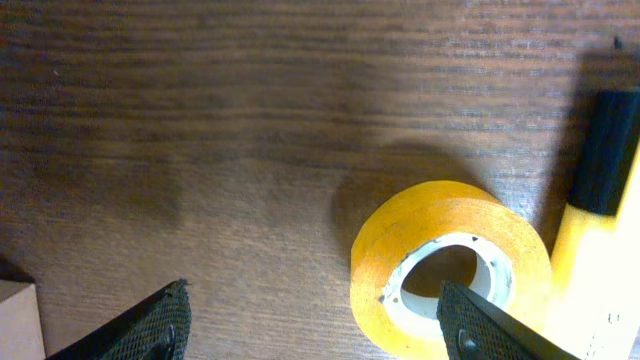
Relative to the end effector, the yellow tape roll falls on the right.
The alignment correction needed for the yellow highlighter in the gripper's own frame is 3.2 inches to the right and 0.2 inches down.
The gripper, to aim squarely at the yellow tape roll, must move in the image up.
